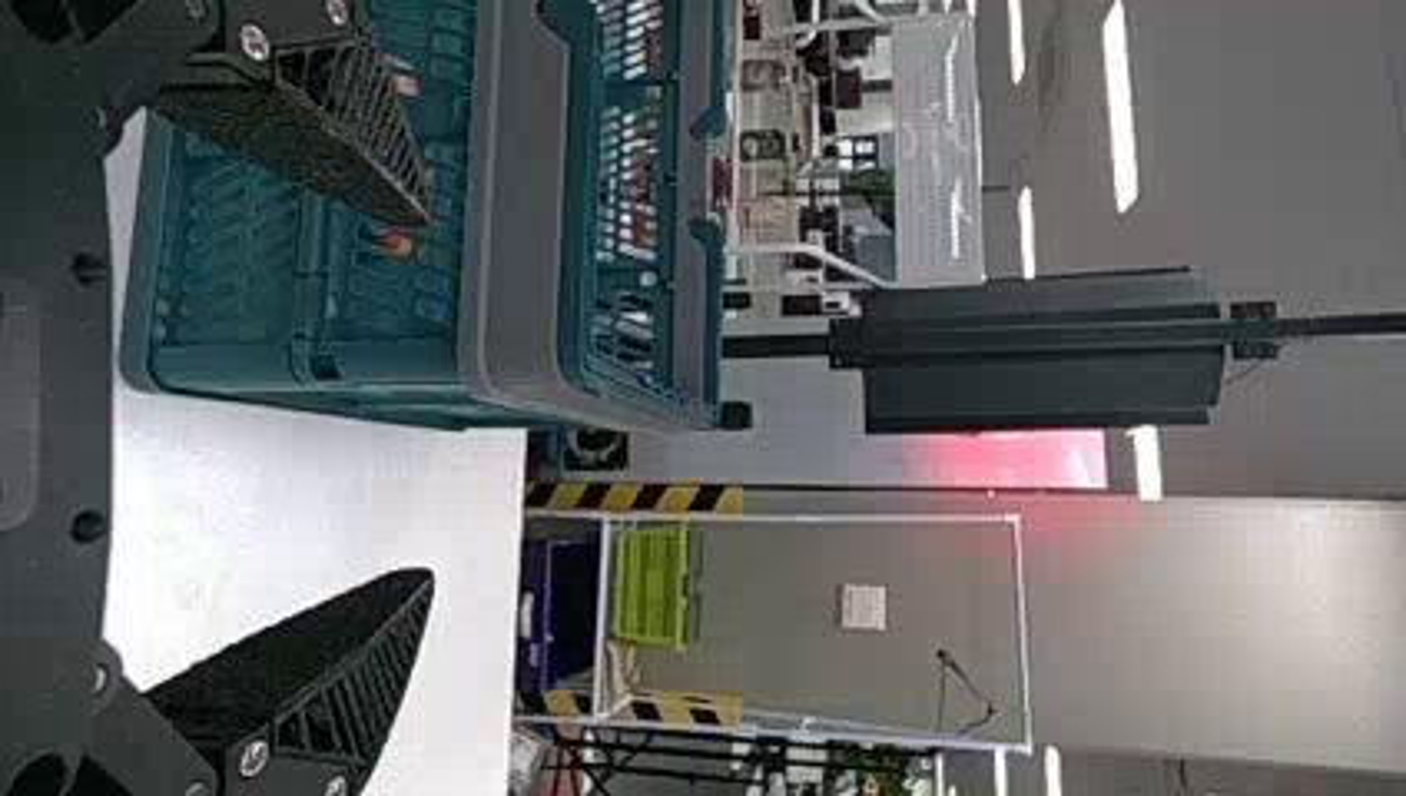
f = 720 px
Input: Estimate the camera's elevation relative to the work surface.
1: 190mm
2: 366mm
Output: 2: 366mm
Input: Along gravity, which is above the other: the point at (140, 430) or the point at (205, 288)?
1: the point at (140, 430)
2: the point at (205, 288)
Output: 2: the point at (205, 288)
